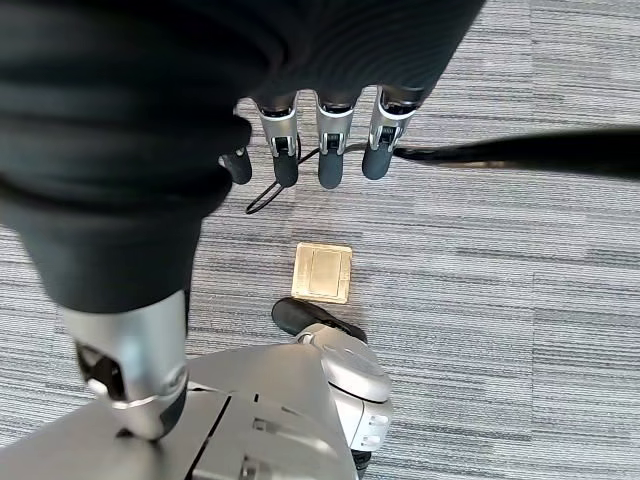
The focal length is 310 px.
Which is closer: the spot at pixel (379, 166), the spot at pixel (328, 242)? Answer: The spot at pixel (379, 166).
